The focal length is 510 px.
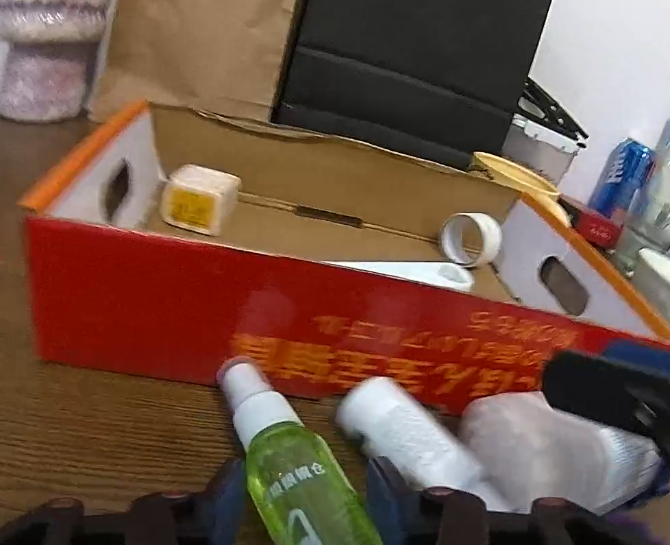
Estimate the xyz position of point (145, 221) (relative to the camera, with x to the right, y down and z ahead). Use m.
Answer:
(-0.126, -0.037, 0.328)

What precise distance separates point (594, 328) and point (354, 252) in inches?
7.71

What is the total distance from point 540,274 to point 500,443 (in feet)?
0.743

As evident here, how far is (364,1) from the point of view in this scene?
0.482 meters

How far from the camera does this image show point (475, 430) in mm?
200

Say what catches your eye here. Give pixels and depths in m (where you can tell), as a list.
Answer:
- white bottle (403, 430): 0.191 m
- clear-wrapped packet (551, 444)
- brown paper bag (203, 12): 0.503 m
- black bag (420, 26): 0.498 m
- red open box (175, 307): 0.189 m
- cream cube (199, 201): 0.326 m

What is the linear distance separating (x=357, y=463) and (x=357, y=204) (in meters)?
0.263

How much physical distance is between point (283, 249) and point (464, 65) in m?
0.326

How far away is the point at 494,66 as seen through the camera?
1.712 feet

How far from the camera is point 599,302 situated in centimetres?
31.6

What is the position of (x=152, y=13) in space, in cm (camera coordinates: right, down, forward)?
(-19.9, -30.1, 50.3)

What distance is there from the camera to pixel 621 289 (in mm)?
300

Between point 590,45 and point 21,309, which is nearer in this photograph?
point 21,309

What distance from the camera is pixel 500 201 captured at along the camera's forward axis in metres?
0.438

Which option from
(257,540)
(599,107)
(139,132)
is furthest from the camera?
(599,107)

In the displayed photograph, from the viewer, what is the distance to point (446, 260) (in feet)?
1.391

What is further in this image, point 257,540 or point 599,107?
point 599,107

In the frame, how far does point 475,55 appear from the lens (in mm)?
516
